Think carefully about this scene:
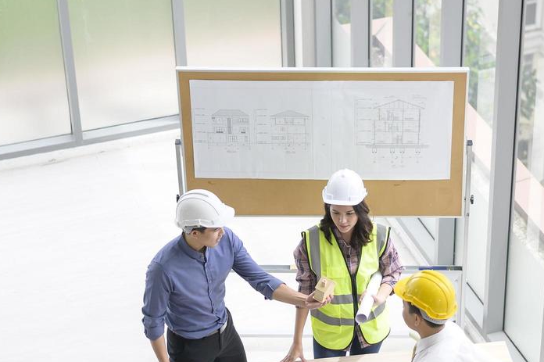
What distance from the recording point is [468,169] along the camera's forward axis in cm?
577

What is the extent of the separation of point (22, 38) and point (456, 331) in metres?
5.79

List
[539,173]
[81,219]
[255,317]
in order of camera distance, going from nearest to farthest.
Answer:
[539,173] < [255,317] < [81,219]

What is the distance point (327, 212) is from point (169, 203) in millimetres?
3473

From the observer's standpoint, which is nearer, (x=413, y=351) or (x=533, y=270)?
(x=413, y=351)

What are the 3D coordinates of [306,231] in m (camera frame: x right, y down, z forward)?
(0.16, 0.23, 5.07)

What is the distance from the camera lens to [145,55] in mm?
9360

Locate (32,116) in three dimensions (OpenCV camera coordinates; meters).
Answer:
(-1.97, -0.53, 9.26)

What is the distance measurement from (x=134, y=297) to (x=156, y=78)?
2.69 meters

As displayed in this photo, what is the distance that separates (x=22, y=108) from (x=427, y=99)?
14.8ft

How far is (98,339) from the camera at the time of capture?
6897 millimetres

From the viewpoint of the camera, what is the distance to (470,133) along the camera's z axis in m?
6.64

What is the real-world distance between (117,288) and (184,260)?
274cm

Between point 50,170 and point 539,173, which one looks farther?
point 50,170

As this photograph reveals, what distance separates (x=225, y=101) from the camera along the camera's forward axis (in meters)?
5.93

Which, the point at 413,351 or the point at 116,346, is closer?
the point at 413,351

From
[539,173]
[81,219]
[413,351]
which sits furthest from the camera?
[81,219]

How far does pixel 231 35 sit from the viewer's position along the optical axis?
951cm

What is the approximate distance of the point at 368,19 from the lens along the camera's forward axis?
26.6 ft

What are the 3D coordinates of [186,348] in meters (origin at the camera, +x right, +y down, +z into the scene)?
(-0.39, 0.77, 5.03)

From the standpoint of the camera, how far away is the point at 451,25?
647cm

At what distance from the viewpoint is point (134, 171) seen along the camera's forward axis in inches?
355

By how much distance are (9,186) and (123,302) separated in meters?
2.13
